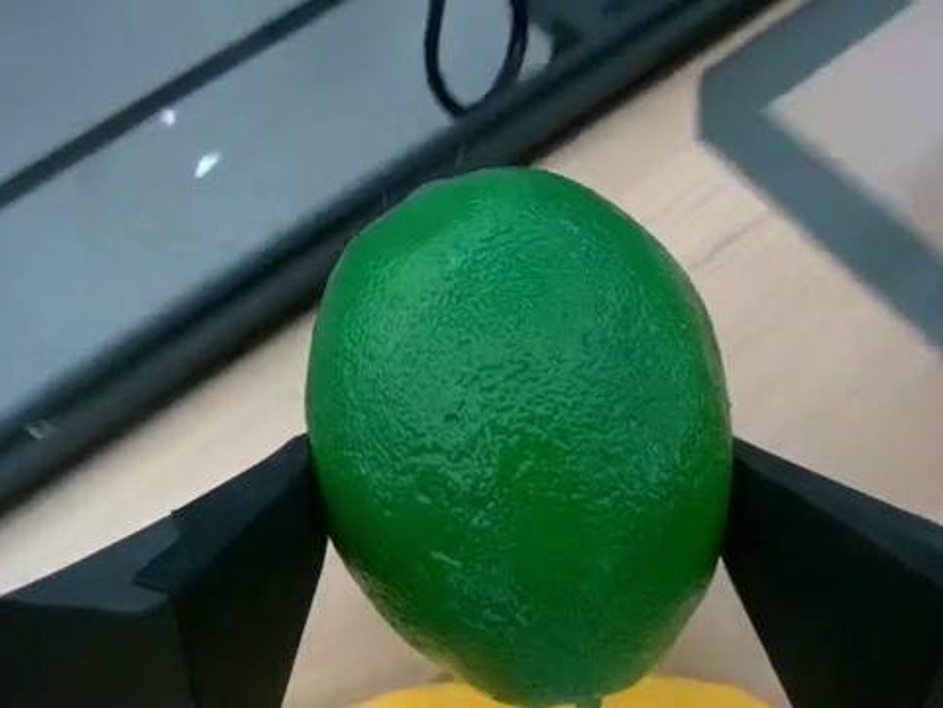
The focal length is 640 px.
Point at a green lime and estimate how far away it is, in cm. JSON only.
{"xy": [517, 433], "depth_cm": 8.0}
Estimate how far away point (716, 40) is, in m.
0.231
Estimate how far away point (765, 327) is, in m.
0.192
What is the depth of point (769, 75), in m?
0.224
